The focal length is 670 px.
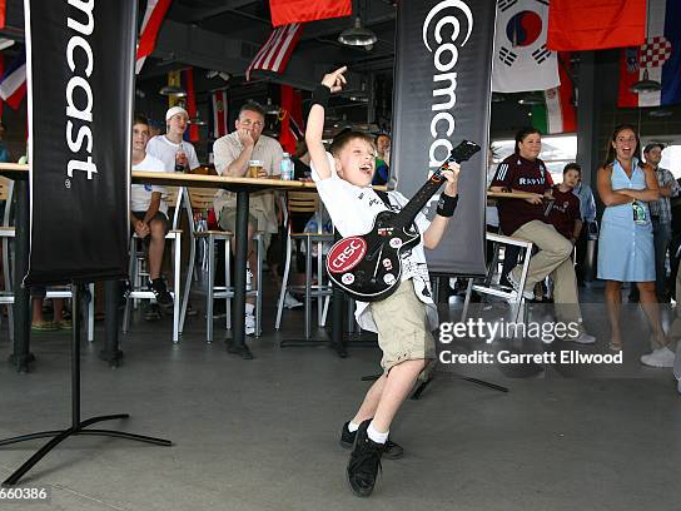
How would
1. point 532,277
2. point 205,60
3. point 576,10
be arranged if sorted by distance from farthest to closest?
point 205,60
point 576,10
point 532,277

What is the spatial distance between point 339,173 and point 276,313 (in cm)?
373

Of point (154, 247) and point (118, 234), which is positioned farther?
point (154, 247)

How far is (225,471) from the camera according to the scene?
210 centimetres

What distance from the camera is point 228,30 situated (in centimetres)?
1308

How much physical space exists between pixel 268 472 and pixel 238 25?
39.7 feet

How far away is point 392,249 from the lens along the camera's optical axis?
2.09m

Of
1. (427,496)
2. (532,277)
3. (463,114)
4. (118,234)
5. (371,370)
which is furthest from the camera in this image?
(532,277)

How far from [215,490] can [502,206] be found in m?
3.19

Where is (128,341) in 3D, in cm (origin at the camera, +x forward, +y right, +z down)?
(438, -137, 55)

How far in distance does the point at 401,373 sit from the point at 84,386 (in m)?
1.79

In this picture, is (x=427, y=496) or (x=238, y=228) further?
(x=238, y=228)

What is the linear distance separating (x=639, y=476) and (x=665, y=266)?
5761mm

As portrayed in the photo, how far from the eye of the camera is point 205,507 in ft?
5.99

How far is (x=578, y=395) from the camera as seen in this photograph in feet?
10.5

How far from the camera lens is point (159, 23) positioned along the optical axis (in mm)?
7378

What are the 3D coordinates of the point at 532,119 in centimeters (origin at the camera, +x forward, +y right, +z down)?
(1227, 352, -249)

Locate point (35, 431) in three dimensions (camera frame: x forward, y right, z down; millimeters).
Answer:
(2475, -1108, 640)

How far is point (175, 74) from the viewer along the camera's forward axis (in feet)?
40.0

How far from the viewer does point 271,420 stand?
8.74ft

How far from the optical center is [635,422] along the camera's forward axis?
2760 millimetres

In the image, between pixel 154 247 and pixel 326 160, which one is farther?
pixel 154 247

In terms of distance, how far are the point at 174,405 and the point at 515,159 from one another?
2.91 m
